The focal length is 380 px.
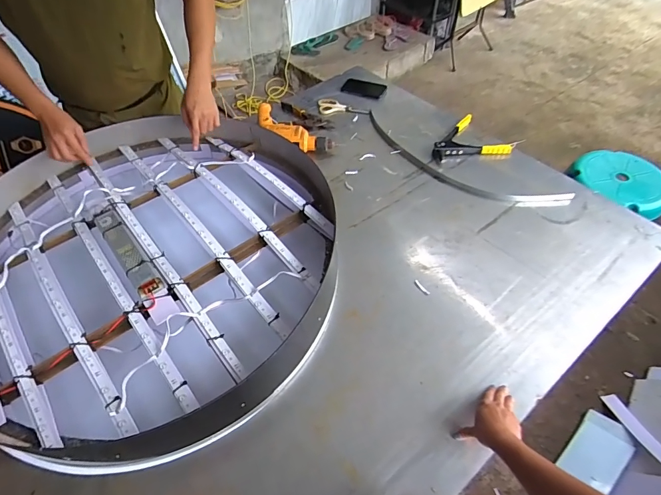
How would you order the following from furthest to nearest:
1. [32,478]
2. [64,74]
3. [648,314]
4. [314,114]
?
[648,314]
[314,114]
[64,74]
[32,478]

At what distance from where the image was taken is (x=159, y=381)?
0.772 meters

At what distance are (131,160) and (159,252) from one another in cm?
42.1

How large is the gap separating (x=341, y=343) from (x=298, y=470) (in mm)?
254

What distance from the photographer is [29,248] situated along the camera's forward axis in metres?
0.867

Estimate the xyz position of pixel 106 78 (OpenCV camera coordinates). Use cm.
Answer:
(-59.5, -44.9, 102.4)

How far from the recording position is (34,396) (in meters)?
0.664

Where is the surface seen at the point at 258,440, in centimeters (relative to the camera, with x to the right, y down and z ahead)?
(-13.7, 36.8, 70.9)

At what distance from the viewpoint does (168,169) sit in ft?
3.404

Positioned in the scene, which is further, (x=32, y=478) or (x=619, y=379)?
(x=619, y=379)

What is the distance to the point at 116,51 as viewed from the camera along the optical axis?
38.21 inches

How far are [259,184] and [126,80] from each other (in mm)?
451

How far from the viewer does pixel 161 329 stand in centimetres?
76.1

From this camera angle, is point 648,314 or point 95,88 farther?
point 648,314

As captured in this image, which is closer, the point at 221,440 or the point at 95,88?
the point at 221,440

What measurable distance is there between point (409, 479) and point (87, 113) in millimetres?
1251

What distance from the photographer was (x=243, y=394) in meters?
0.742

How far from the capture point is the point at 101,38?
0.943 m

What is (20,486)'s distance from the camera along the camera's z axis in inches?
25.79

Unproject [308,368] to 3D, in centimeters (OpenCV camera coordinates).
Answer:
(-4.6, 24.8, 77.2)

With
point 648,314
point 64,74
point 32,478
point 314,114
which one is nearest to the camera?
point 32,478

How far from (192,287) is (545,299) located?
0.797 m

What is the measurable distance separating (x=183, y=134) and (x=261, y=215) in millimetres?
368
